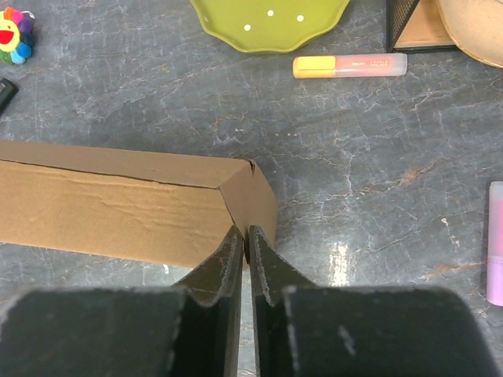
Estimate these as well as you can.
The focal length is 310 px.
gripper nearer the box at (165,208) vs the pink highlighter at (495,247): The box.
